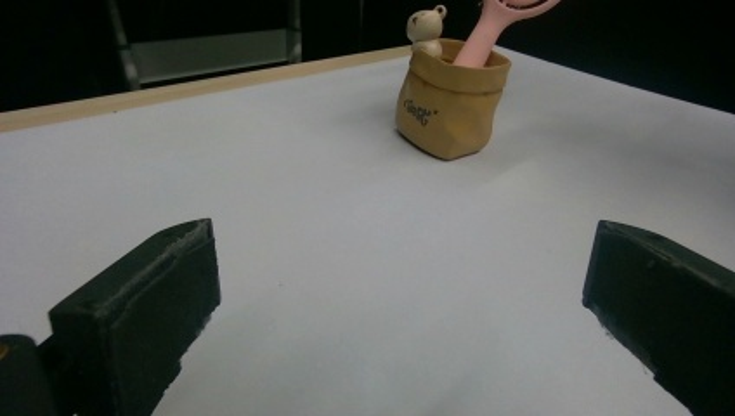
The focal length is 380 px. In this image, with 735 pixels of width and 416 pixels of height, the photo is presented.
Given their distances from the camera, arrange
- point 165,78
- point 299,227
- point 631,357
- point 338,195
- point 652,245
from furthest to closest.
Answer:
point 165,78, point 338,195, point 299,227, point 631,357, point 652,245

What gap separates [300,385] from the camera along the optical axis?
155mm

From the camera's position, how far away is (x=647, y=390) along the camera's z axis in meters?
0.169

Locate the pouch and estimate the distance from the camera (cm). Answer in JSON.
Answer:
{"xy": [449, 99], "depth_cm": 28.2}

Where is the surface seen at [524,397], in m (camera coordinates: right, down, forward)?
(0.067, 0.081, 0.160)

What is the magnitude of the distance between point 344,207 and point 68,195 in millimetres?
172

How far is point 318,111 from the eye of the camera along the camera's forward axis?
365 millimetres

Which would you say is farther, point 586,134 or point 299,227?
point 586,134

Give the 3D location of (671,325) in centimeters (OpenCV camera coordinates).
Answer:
(5.3, 2.0, 6.5)

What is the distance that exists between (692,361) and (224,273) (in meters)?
0.187

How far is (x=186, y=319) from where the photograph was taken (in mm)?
74

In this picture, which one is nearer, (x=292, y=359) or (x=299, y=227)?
(x=292, y=359)

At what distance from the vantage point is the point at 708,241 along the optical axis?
0.264 meters

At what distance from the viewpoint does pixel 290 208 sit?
245 millimetres

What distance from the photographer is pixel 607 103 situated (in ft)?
1.559

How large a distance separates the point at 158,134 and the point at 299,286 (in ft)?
0.651

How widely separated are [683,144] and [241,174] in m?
0.445

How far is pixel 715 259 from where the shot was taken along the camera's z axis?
24.8 centimetres
